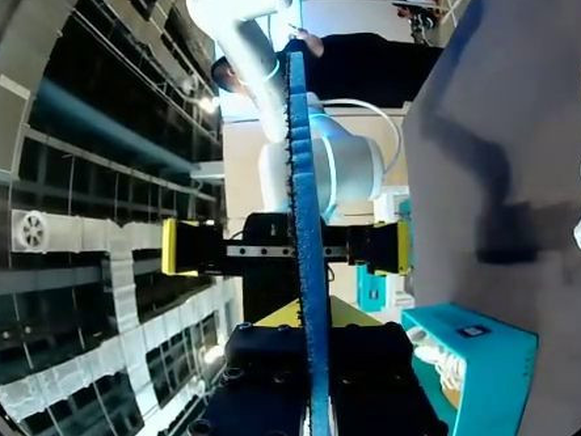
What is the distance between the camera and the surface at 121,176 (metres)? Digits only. 4.463
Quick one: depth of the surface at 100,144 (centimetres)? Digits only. 396.8
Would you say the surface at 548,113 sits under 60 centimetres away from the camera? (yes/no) yes
